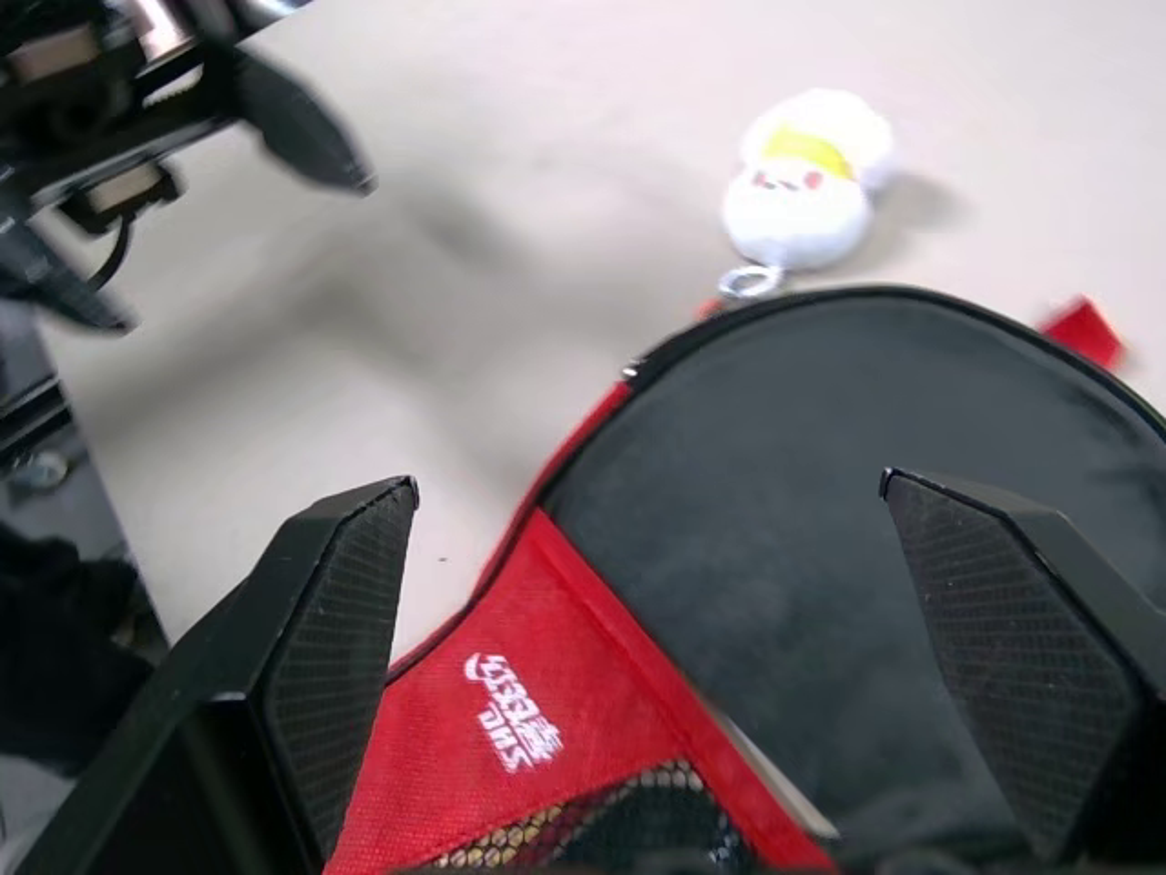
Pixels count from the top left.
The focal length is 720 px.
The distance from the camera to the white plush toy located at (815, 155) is 27.8 cm.
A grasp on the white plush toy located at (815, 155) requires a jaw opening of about 5.6 cm.
